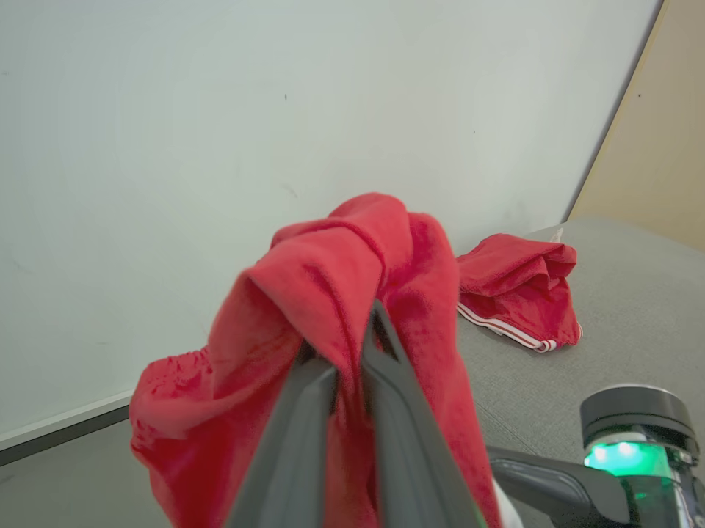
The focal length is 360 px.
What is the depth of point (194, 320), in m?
0.709
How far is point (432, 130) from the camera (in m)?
0.841
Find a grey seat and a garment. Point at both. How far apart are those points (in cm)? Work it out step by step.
Grey seat: at (675, 312), depth ≈ 59.3 cm
Garment: at (515, 299), depth ≈ 51.1 cm
Offset across the image ≈ 32.5 cm
Depth offset = 59.3 − 51.1 = 8.2 cm
Distance = √(offset across the image² + depth offset²) = √(32.5² + 8.2²) = 33.5 cm
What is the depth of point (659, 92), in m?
1.186
